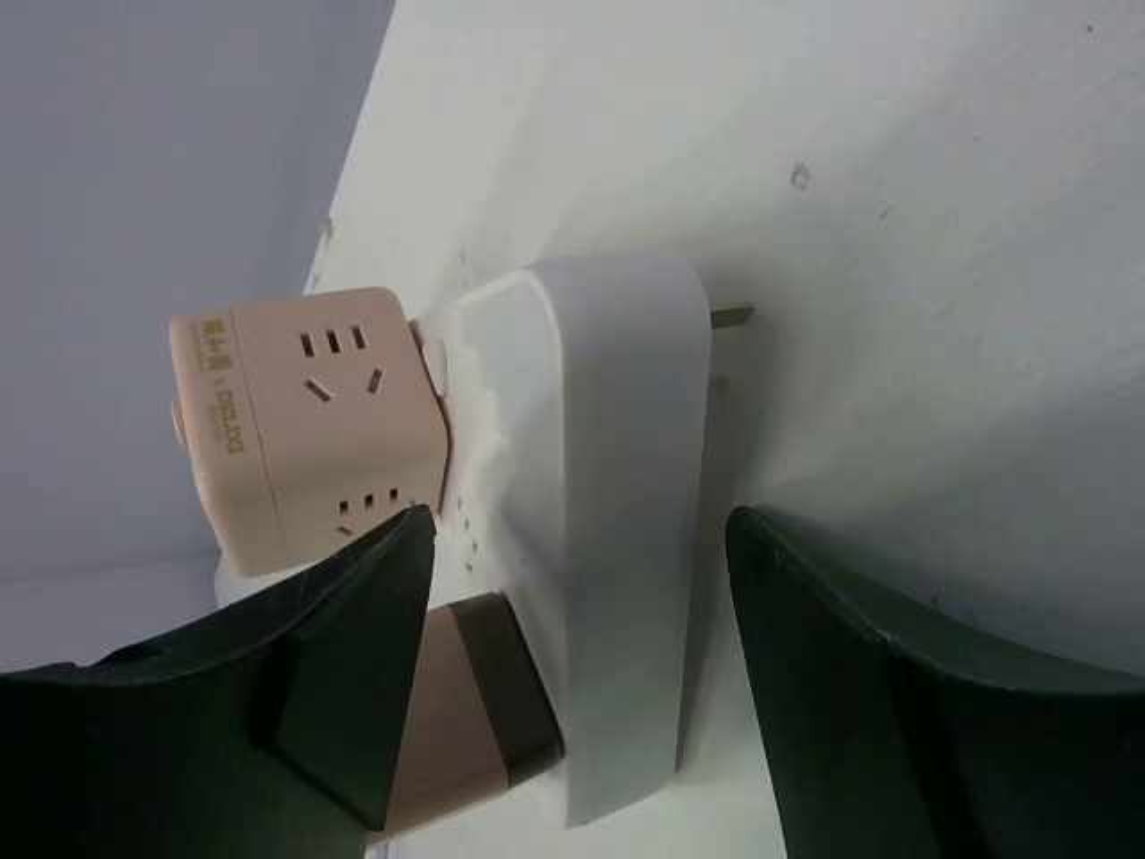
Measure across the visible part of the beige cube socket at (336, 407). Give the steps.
Actual size ≈ 5.6 cm
Endpoints: (191, 459), (427, 376)
Apparent size = √((427 - 191)² + (459 - 376)²) = 250 px
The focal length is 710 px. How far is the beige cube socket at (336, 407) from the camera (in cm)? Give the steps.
Distance = focal length · actual size / apparent size = 710 · 5.6 / 250 = 15.9 cm
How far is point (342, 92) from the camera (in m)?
0.339
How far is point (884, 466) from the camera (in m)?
0.124
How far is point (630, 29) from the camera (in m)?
0.168
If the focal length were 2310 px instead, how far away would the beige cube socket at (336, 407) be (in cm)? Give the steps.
Distance = focal length · actual size / apparent size = 2310 · 5.6 / 250 = 51.7 cm
